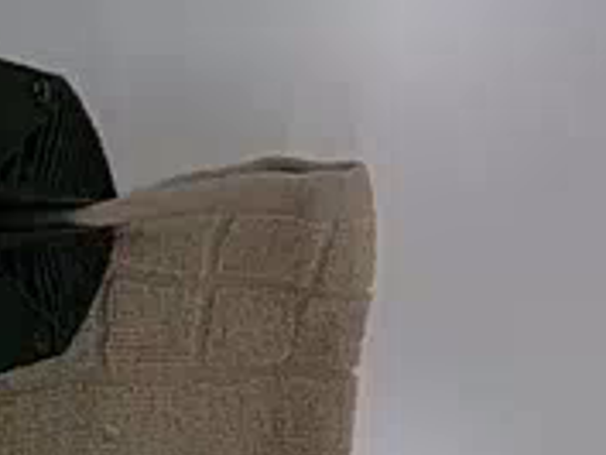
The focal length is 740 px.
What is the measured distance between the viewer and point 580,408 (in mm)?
333

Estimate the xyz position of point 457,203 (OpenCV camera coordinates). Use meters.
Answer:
(0.060, -0.009, 0.284)

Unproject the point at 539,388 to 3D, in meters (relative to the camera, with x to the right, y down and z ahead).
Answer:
(0.103, 0.070, 0.316)

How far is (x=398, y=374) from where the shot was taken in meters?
0.275

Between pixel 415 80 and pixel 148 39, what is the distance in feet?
0.330

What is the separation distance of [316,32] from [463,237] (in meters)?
0.099

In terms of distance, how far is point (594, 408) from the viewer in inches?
13.29

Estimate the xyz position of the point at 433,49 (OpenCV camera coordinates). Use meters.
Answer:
(0.049, -0.066, 0.273)

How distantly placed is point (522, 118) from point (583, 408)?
13.9cm

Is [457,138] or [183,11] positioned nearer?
[183,11]

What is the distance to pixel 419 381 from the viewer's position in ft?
0.919

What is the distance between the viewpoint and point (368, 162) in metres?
0.261

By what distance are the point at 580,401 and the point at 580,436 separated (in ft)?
0.053

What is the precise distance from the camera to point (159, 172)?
0.222 meters

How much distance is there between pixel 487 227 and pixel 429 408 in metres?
0.075

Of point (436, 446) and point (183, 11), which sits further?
point (436, 446)

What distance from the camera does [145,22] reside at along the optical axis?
0.712ft

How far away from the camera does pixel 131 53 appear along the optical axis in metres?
0.216

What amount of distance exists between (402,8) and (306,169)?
0.072 metres

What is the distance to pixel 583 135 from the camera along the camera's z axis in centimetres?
32.1

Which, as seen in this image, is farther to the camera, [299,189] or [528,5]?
[528,5]
